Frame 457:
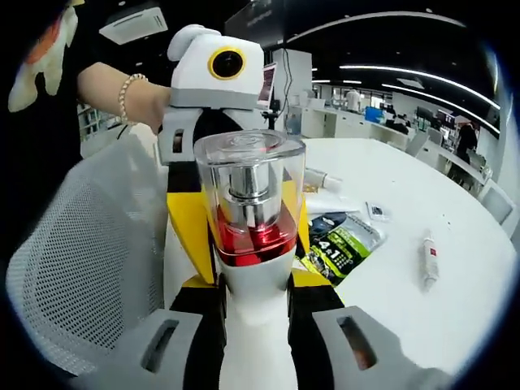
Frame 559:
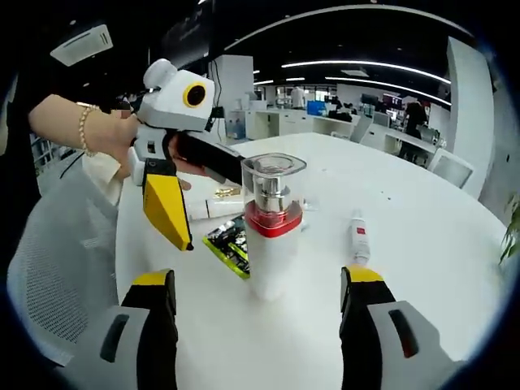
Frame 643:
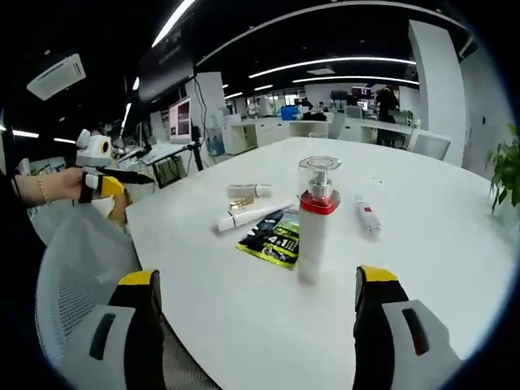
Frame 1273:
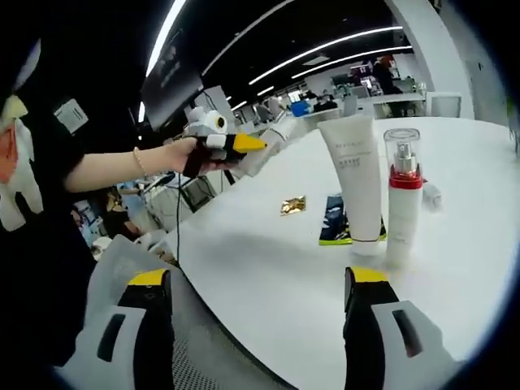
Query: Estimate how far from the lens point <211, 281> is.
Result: roughly 29 cm
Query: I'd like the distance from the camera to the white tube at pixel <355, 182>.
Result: roughly 16 cm
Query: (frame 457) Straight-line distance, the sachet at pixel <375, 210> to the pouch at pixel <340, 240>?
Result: roughly 14 cm
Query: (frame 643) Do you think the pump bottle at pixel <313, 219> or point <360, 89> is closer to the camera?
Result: the pump bottle at pixel <313, 219>
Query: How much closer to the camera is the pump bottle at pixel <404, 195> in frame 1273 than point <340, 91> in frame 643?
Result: 419 cm
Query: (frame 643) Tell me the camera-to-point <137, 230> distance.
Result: roughly 39 cm
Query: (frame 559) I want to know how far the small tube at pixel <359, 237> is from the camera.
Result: roughly 23 cm
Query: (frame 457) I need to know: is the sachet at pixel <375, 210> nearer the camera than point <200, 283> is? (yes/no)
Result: no
